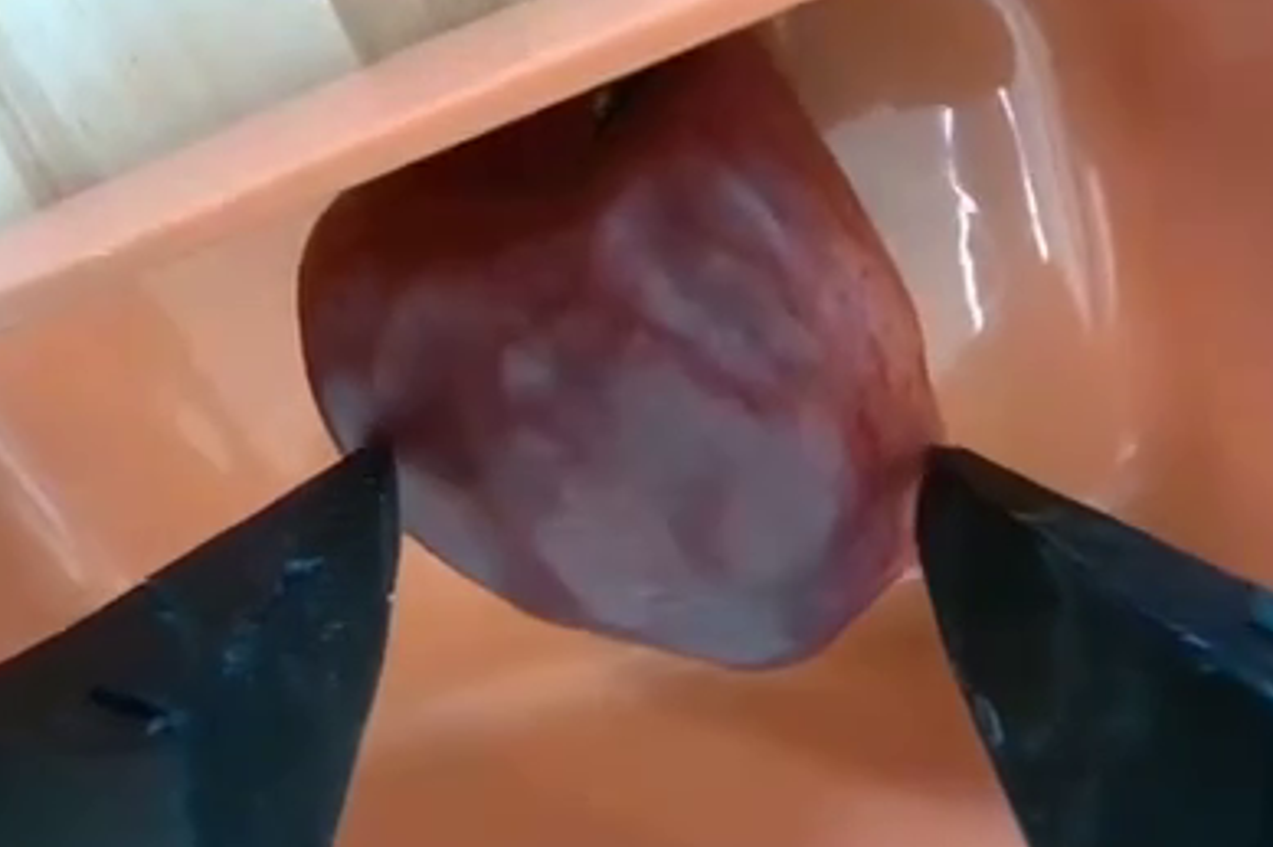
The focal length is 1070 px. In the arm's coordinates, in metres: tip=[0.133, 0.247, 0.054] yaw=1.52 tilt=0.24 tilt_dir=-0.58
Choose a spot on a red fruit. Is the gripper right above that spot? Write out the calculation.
Red fruit: at (626, 380)
Spot straight below the gripper: (686, 507)
Offset right in the image ≈ -0.006 m
Offset up in the image ≈ 0.016 m
Image right, in the arm's axes = (cos(yaw), sin(yaw)) = (cos(1.52), sin(1.52)) = (0.051, 0.999)
Image up, in the arm's axes = (-sin(yaw), cos(yaw)) = (-0.999, 0.051)
Move = offset right · image right + offset up · image up = -0.006 · (0.051, 0.999) + 0.016 · (-0.999, 0.051) = (-0.016, -0.005) m
Goal = tip + move = (0.133, 0.247) + (-0.016, -0.005) = (0.117, 0.242) m
Length of the move = √((-0.016)² + (-0.005)²) = 0.017 m
Lined up (within 0.02 m)? 0.017 < 0.02, so yes
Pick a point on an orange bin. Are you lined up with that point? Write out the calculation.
Orange bin: at (1114, 168)
Spot straight below the gripper: (686, 507)
Offset right in the image ≈ 0.054 m
Offset up in the image ≈ 0.017 m
Image right, in the arm's axes = (cos(yaw), sin(yaw)) = (cos(1.52), sin(1.52)) = (0.051, 0.999)
Image up, in the arm's axes = (-sin(yaw), cos(yaw)) = (-0.999, 0.051)
Move = offset right · image right + offset up · image up = 0.054 · (0.051, 0.999) + 0.017 · (-0.999, 0.051) = (-0.014, 0.055) m
Goal = tip + move = (0.133, 0.247) + (-0.014, 0.055) = (0.119, 0.302) m
Length of the move = √((-0.014)² + 0.055²) = 0.057 m
Lined up (within 0.02 m)? 0.057 ≥ 0.02, so no
